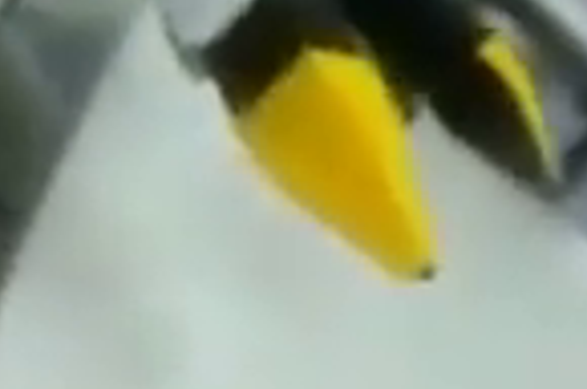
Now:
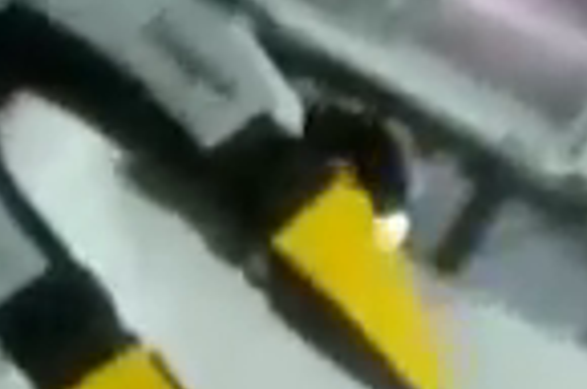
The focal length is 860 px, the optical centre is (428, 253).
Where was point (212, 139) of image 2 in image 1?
moved
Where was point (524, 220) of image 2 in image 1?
out of view
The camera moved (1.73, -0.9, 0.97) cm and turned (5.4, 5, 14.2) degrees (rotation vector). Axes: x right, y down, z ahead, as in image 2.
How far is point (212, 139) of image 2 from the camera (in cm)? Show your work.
In image 1: it moved, so can't triangulate
Estimated depth ≈ 16.8 cm
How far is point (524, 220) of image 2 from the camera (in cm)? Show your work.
In image 1: out of view, so can't triangulate
Estimated depth ≈ 265.4 cm
